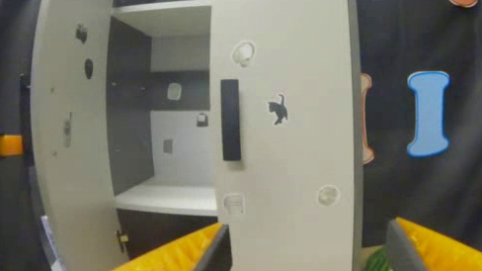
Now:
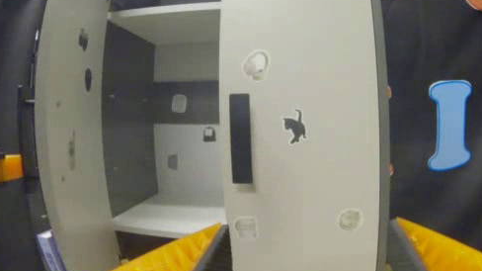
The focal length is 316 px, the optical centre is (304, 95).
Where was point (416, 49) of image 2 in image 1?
[395, 42]
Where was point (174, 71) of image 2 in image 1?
[169, 62]
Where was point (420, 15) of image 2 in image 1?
[400, 9]
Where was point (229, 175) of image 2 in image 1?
[220, 156]
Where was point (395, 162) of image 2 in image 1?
[375, 147]
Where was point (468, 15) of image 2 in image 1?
[448, 10]
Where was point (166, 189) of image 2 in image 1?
[161, 172]
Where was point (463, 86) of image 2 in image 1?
[441, 77]
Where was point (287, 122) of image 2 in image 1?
[271, 105]
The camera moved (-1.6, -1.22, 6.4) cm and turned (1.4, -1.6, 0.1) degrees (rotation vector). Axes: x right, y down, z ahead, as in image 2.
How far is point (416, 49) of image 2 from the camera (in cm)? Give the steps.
In image 1: (395, 42)
Lens distortion: too large to triangulate
Estimated depth ≈ 90.1 cm
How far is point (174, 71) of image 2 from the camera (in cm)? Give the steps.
In image 1: (169, 62)
Lens distortion: too large to triangulate
Estimated depth ≈ 75.6 cm
